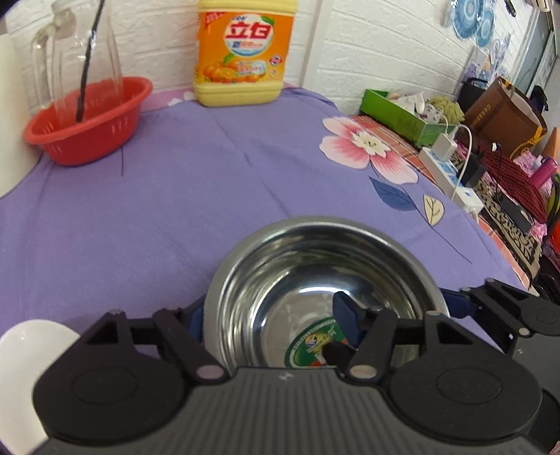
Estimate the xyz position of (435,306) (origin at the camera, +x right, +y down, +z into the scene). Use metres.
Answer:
(0.086, 0.044, 0.132)

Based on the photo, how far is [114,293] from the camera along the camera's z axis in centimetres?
15.2

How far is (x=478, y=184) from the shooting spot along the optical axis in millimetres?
541

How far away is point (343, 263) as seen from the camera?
175 millimetres

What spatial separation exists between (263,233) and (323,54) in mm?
524

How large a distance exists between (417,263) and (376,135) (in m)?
0.493

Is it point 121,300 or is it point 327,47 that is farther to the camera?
point 327,47

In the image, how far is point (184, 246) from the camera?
0.622ft

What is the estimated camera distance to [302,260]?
0.556 feet

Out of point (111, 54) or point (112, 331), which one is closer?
point (112, 331)

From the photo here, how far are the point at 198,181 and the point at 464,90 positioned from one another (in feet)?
4.015

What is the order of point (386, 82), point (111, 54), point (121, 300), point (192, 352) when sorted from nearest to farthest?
point (192, 352)
point (121, 300)
point (111, 54)
point (386, 82)

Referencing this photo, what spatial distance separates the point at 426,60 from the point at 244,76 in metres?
0.692

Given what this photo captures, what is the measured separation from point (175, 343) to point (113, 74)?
310 millimetres

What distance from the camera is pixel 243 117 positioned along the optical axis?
34.2 cm

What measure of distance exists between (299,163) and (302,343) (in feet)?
0.642

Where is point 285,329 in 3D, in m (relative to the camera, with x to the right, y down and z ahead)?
(-0.002, 0.061, 0.157)

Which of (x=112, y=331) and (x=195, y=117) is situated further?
(x=195, y=117)

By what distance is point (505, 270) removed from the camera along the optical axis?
0.770 ft

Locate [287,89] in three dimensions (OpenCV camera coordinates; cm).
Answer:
(-0.3, -26.7, 43.6)

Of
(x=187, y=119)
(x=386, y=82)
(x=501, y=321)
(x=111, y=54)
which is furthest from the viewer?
(x=386, y=82)

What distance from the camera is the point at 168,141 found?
27.6 cm

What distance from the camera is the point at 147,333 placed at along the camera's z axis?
83 mm
